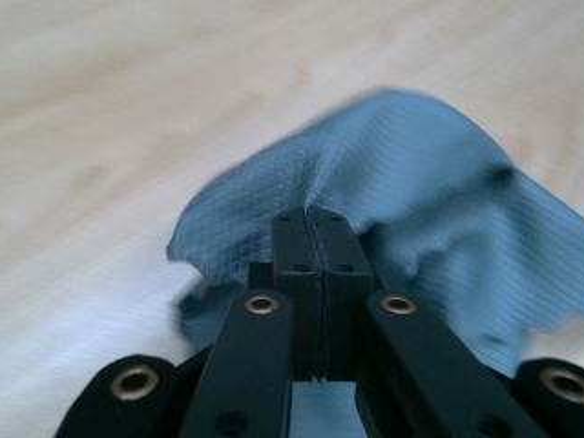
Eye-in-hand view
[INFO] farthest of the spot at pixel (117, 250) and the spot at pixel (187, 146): spot at pixel (187, 146)
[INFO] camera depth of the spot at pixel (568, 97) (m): 0.23
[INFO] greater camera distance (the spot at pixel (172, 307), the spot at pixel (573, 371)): spot at pixel (172, 307)
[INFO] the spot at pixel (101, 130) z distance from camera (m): 0.18
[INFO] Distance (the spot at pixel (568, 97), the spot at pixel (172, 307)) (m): 0.24
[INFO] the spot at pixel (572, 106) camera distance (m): 0.22
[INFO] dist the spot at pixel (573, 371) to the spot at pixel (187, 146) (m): 0.16
